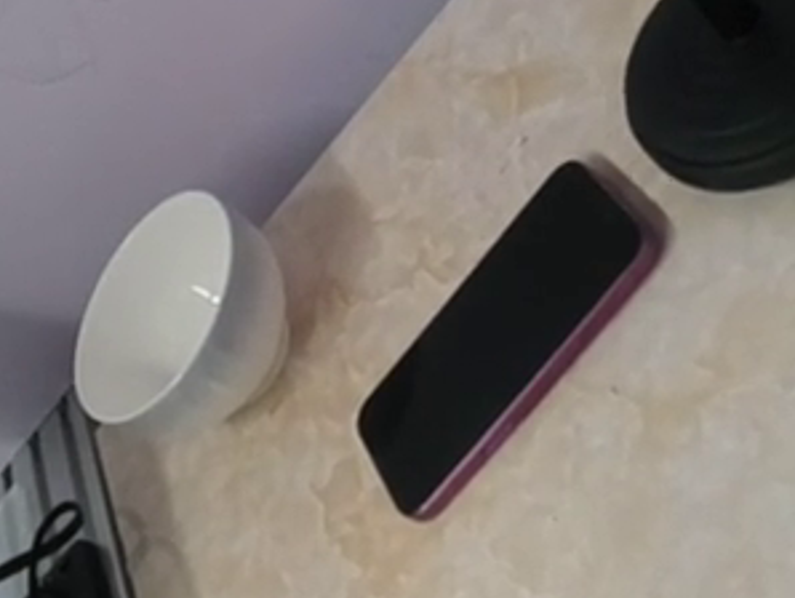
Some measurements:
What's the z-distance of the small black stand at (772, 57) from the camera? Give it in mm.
approx. 466 mm
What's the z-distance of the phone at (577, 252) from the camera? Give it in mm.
approx. 511 mm
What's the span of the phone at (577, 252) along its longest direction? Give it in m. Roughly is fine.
approx. 0.15 m
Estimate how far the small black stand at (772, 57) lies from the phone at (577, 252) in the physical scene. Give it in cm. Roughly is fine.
approx. 10 cm
